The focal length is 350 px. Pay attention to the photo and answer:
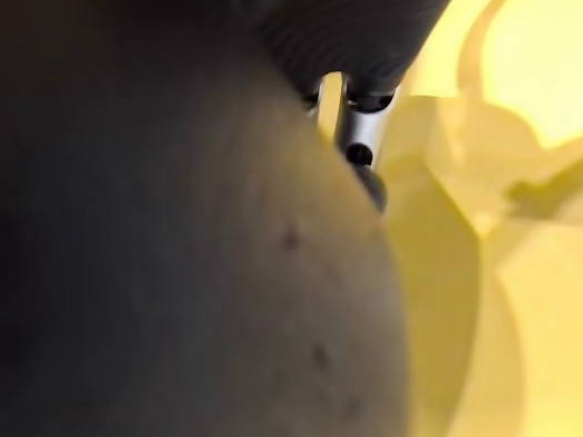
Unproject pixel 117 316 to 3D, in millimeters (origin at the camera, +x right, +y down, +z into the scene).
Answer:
(-21, 12, 39)

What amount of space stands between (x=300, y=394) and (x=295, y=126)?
2.04 inches

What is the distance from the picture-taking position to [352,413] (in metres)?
0.074

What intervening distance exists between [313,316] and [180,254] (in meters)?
0.032

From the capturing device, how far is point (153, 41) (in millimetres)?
45

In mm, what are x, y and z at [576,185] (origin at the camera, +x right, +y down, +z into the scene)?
(110, -12, 148)

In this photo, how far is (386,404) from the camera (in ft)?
0.293

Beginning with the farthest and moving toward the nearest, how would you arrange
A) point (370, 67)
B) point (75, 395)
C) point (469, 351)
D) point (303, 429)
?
point (469, 351) → point (370, 67) → point (303, 429) → point (75, 395)

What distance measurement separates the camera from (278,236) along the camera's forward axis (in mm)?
63

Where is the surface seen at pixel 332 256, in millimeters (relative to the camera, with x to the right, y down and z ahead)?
(9, 8, 77)

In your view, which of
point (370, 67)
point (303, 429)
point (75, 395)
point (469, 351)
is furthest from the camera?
point (469, 351)

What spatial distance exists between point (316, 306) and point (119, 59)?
52 mm

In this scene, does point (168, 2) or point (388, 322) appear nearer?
point (168, 2)

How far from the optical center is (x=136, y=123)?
0.044 metres

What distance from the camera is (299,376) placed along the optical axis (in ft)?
0.201

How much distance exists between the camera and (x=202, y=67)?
52mm

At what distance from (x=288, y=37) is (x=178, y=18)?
0.088ft

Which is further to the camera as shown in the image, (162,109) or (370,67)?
(370,67)

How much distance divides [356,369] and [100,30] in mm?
77

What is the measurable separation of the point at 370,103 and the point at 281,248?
0.184ft

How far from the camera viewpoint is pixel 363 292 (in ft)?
0.291

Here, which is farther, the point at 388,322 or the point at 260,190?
the point at 388,322

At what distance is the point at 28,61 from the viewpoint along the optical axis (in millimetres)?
35
